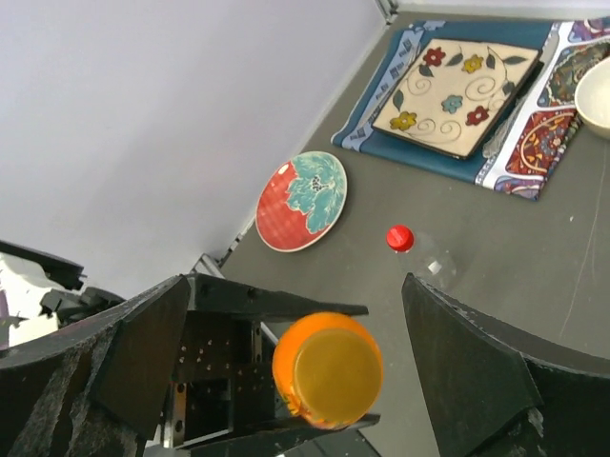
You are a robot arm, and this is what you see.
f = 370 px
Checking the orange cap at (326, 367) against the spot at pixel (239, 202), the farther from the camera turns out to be the spot at pixel (239, 202).
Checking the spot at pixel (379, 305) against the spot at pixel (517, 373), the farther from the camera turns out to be the spot at pixel (379, 305).
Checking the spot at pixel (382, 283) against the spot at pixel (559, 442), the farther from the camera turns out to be the spot at pixel (382, 283).
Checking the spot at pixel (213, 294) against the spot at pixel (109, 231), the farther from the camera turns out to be the spot at pixel (109, 231).
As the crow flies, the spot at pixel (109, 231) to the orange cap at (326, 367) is 666 millimetres.
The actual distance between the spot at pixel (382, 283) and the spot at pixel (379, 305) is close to 35 millimetres.
